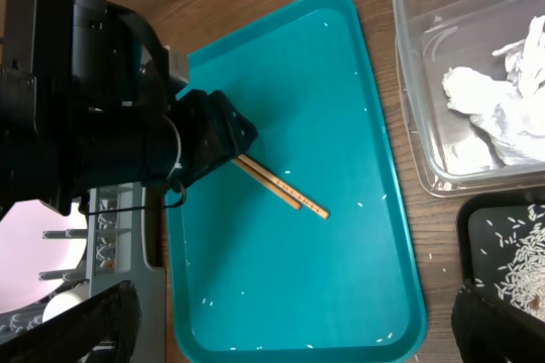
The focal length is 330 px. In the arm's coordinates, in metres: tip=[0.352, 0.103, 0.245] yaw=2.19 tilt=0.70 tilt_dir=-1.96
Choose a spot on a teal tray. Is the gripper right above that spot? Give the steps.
Teal tray: at (305, 280)
Going straight down, the gripper lands at: (400, 251)
Offset right in the picture ≈ -0.102 m
Offset up in the picture ≈ -0.034 m
Picture right, in the arm's axes = (cos(yaw), sin(yaw)) = (cos(2.19), sin(2.19)) = (-0.580, 0.814)
Picture up, in the arm's axes = (-sin(yaw), cos(yaw)) = (-0.814, -0.580)
Move = offset right × picture right + offset up × picture up = -0.102 × (-0.580, 0.814) + (-0.034) × (-0.814, -0.580) = (0.087, -0.063) m
New position = tip + move = (0.352, 0.103) + (0.087, -0.063) = (0.439, 0.040) m
Length of the move = √(0.087² + (-0.063)²) = 0.107 m
Lined up (within 0.02 m)? 0.107 ≥ 0.02, so no
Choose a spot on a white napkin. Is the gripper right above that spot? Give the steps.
White napkin: at (527, 109)
Going straight down, the gripper lands at: (400, 251)
Offset right in the picture ≈ 0.107 m
Offset up in the picture ≈ 0.116 m
Picture right, in the arm's axes = (cos(yaw), sin(yaw)) = (cos(2.19), sin(2.19)) = (-0.580, 0.814)
Picture up, in the arm's axes = (-sin(yaw), cos(yaw)) = (-0.814, -0.580)
Move = offset right × picture right + offset up × picture up = 0.107 × (-0.580, 0.814) + 0.116 × (-0.814, -0.580) = (-0.156, 0.020) m
New position = tip + move = (0.352, 0.103) + (-0.156, 0.020) = (0.196, 0.123) m
Length of the move = √((-0.156)² + 0.020²) = 0.157 m
Lined up (within 0.02 m)? 0.157 ≥ 0.02, so no
